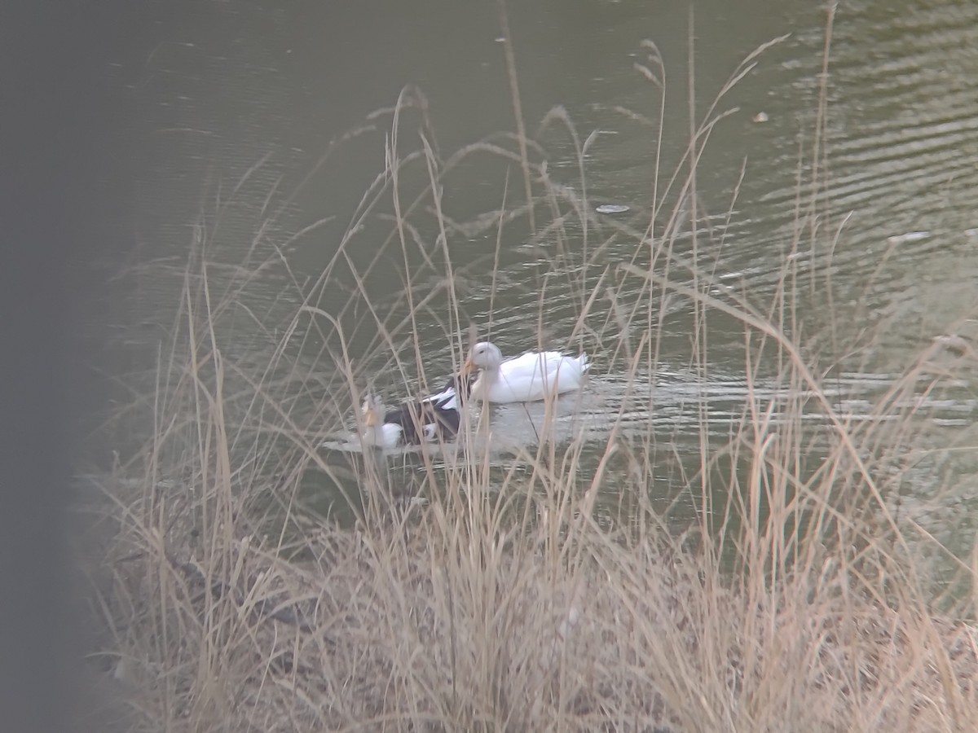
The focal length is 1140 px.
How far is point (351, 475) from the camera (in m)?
4.382
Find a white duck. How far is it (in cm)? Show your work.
Pixel: (522, 373)
Opposite edges: (460, 373), (583, 375)
Size in the image = sqrt((583 - 460)^2 + (375 - 373)^2) = 123 px
Physical size: about 46.0 cm
Distance from the camera = focal length * physical size / size in the image = 1140 * 46.0 / 123 = 426.3 cm
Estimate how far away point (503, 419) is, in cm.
425.7
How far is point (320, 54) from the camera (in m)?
4.514
